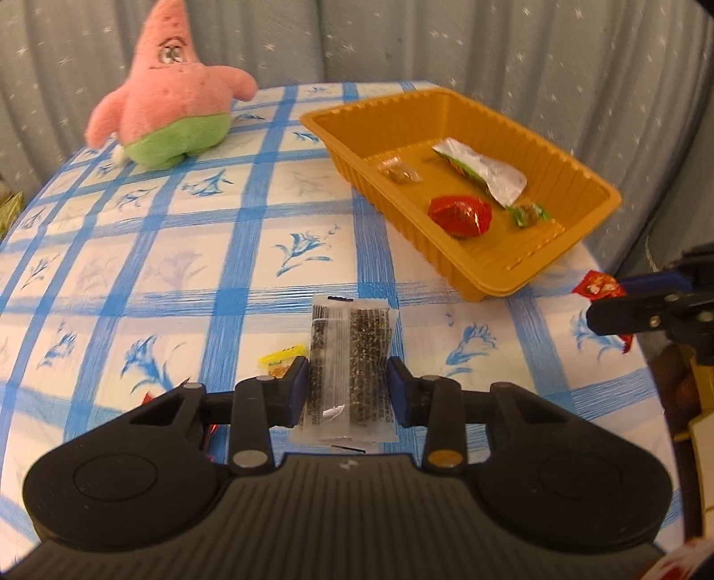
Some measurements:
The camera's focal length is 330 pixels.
- depth at the surface at column 438, row 6: 50.4 centimeters
- line length the blue-checked tablecloth at column 179, row 250 to the surface at column 574, row 78: 94.3 centimeters
- depth to the blue-checked tablecloth at column 179, row 250: 29.3 centimeters
- the surface at column 613, row 342 depth estimate: 20.9 centimeters
- real distance the surface at column 244, row 369 to the surface at column 613, row 342: 29.3 centimeters
